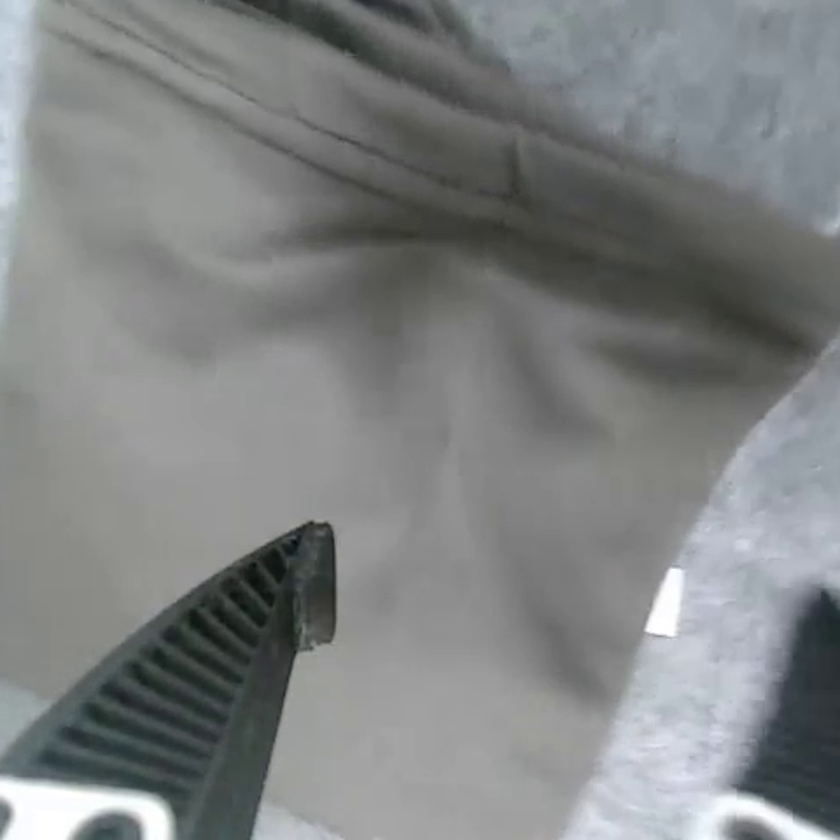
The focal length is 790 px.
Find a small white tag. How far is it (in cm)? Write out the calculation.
Position in the image: (664, 599)
Edges: (658, 636), (681, 569)
Span in the image = sqrt((681 - 658)^2 + (636 - 569)^2) = 71 px
Real span ≈ 1.7 cm
Depth = focal length * real span / span in the image = 790 * 1.7 / 71 = 18.9 cm
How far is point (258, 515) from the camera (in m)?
0.19
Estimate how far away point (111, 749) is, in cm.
8.3
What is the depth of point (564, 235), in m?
0.17
